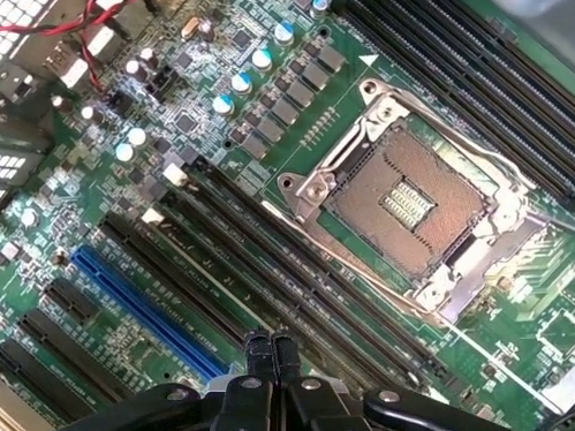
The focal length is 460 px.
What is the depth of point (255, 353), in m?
0.14
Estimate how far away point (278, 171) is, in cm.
20.7
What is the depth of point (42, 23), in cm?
17.8
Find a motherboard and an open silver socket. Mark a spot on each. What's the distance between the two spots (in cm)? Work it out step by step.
Motherboard: at (213, 78), depth ≈ 20.8 cm
Open silver socket: at (410, 205), depth ≈ 20.3 cm
Difference across the image ≈ 10.6 cm
Depth difference = 20.8 - 20.3 = 0.5 cm
Distance = √(difference across the image² + depth difference²) = √(10.6² + 0.5²) = 10.6 cm
